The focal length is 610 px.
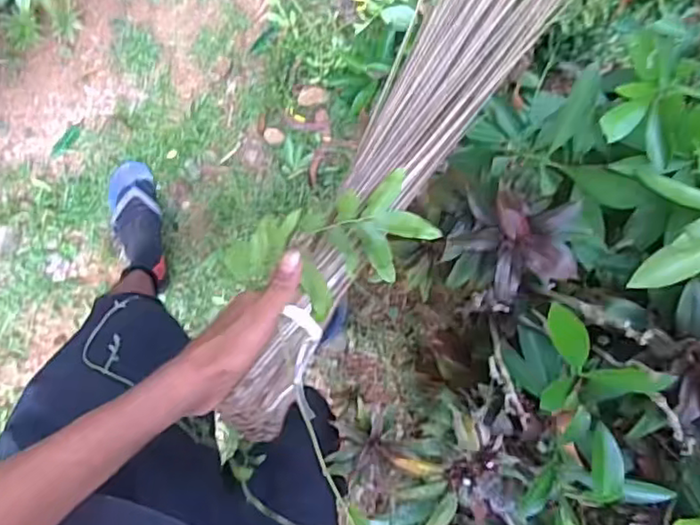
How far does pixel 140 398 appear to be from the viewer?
41.3 centimetres

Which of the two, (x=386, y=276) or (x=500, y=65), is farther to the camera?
(x=500, y=65)

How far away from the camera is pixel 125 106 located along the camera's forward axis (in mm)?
1214

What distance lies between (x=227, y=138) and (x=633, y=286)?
879 millimetres

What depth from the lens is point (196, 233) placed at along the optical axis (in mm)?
1288

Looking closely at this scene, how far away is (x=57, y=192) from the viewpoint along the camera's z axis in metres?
1.23

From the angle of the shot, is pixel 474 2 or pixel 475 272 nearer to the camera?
pixel 475 272

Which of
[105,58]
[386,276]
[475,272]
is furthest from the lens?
[105,58]

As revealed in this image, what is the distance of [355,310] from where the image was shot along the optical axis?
1316mm

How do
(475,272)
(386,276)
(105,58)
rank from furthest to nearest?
1. (105,58)
2. (475,272)
3. (386,276)

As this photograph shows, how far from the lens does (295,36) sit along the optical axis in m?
1.21

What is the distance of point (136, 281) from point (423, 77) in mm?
714

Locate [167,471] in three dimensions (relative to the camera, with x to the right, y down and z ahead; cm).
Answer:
(-17.3, 19.7, 57.3)

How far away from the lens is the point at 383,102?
50.64 inches

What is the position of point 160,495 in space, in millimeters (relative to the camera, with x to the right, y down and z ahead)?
(-172, 209, 548)

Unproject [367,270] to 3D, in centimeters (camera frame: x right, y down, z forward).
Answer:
(3.4, 1.5, 131.9)

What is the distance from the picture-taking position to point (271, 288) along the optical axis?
479 millimetres

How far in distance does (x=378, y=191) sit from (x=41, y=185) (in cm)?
95.9

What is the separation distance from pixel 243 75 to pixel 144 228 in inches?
14.94

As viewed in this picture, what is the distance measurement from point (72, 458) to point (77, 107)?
3.366 feet

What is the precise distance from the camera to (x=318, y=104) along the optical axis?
1.26 metres

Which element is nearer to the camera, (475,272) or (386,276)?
(386,276)

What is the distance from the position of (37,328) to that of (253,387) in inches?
39.95
